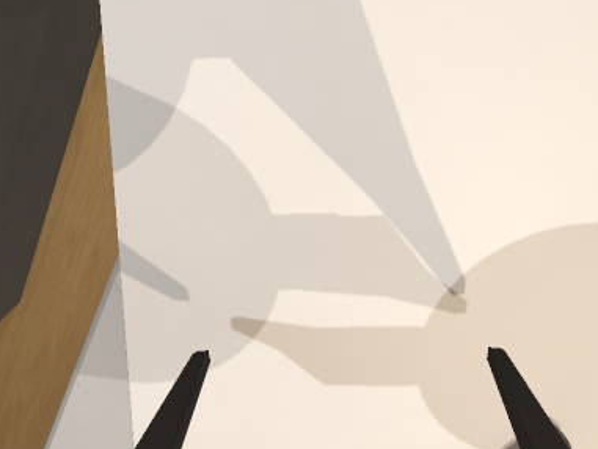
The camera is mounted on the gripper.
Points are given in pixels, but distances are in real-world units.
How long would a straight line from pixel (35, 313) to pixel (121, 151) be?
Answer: 1363mm
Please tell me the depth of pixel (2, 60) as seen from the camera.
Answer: 750mm
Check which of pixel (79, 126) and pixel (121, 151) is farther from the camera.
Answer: Pixel (79, 126)
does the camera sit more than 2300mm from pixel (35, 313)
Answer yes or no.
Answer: No
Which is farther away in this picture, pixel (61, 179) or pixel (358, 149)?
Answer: Pixel (61, 179)
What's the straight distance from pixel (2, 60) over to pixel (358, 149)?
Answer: 777mm
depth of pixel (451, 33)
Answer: 124mm
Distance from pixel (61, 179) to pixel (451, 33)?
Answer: 1190mm
